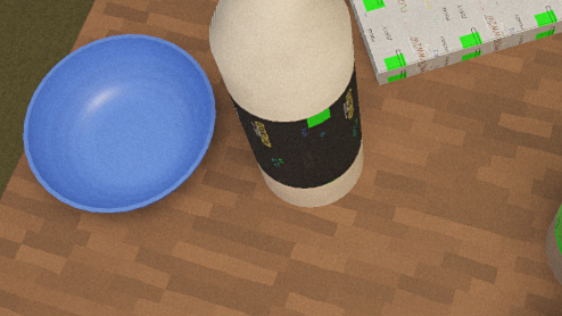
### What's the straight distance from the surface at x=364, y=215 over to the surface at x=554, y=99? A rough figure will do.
Approximately 16cm.

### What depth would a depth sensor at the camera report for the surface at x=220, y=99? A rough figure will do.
Approximately 65cm.

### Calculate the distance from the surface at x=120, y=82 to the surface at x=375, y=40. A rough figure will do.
Approximately 20cm.

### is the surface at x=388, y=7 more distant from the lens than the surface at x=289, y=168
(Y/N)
Y.

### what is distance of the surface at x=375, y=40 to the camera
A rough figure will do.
Approximately 63cm.

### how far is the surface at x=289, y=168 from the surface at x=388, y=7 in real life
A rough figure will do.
Approximately 17cm.

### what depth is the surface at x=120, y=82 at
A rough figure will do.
Approximately 66cm.

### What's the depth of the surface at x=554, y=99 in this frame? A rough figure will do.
Approximately 62cm.

